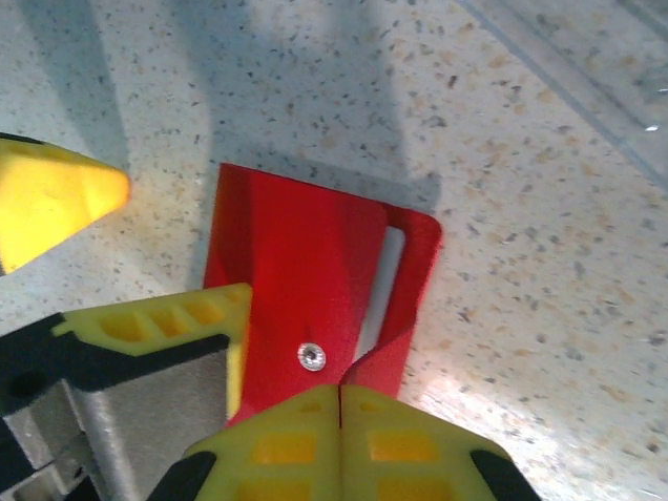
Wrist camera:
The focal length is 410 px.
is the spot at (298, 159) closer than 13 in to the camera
yes
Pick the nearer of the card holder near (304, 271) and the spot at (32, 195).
the card holder near (304, 271)
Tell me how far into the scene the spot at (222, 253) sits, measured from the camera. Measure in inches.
6.0 in
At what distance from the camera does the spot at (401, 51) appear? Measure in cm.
12.5 cm
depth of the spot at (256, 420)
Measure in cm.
7.3 cm
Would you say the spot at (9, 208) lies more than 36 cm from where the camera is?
no
